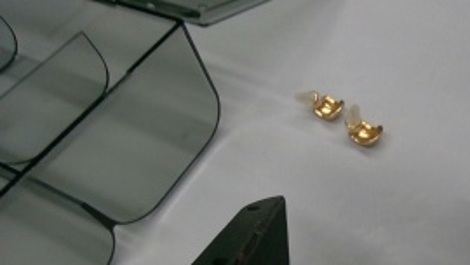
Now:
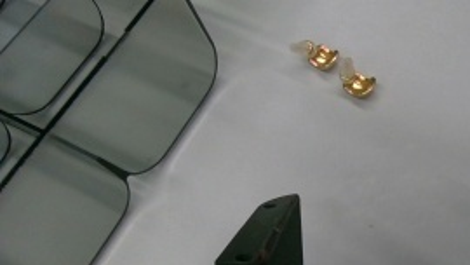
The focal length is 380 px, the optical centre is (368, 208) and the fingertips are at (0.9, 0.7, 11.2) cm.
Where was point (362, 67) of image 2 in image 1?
[367, 116]
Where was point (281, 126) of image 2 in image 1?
[283, 175]
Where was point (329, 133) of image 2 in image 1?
[334, 181]
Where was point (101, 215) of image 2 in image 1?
out of view
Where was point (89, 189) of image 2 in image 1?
[69, 239]
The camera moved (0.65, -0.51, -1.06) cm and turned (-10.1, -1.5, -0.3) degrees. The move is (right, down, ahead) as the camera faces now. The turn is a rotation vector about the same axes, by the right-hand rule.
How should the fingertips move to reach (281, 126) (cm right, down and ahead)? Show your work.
In image 1: (283, 175)
Lens distortion: small
With the camera's turn undone = (283, 175) rotated by (10.1, 1.5, 0.3) degrees = (291, 106)
Parallax in y = 106 − 126 = -20 px
Pixels from centre = 106 − 208 = -102 px
Depth = (focal length × move down − pixels from centre × move ahead) / parallax = (380 × (-0.51) − (-102) × (-1.06)) / (-20) = (-193.8 − 108.12) / (-20) = -301.92 / (-20) = 15.1 cm
Right of the camera = (x − centre x) × depth / focal length = (281 − 368) × 15.1 / 380 = -3.5 cm
Down from the camera = (y − centre y) × depth / focal length = (126 − 208) × 15.1 / 380 = -3.3 cm
Offset = (right, down, depth) − fingertips = (-3.5, -3.3, 15.1) − (0.9, 0.7, 11.2) = (-4.4, -4.0, 3.9) cm
Between the fingers? no
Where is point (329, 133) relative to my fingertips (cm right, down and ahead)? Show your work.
In image 1: (334, 181)
Lens distortion: small
With the camera's turn undone = (334, 181) rotated by (10.1, 1.5, 0.3) degrees = (344, 112)
Parallax in y = 112 − 133 = -21 px
Pixels from centre = 112 − 208 = -96 px
Depth = (focal length × move down − pixels from centre × move ahead) / parallax = (380 × (-0.51) − (-96) × (-1.06)) / (-21) = (-193.8 − 101.76) / (-21) = -295.56 / (-21) = 14.1 cm
Right of the camera = (x − centre x) × depth / focal length = (329 − 368) × 14.1 / 380 = -1.4 cm
Down from the camera = (y − centre y) × depth / focal length = (133 − 208) × 14.1 / 380 = -2.8 cm
Offset = (right, down, depth) − fingertips = (-1.4, -2.8, 14.1) − (0.9, 0.7, 11.2) = (-2.3, -3.5, 2.9) cm
Between the fingers? no
